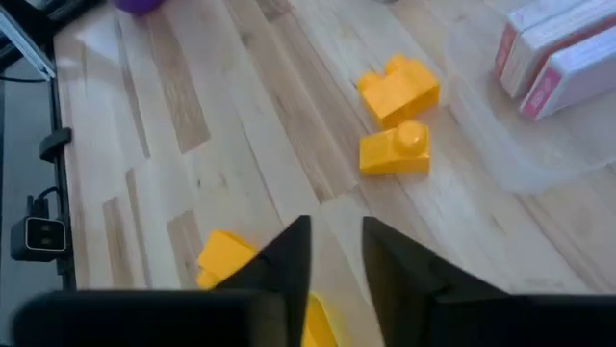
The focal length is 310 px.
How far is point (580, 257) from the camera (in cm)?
24.2
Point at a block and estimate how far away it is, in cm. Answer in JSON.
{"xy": [398, 93], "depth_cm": 29.8}
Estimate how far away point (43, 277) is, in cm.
40.5
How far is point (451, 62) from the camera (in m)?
0.33
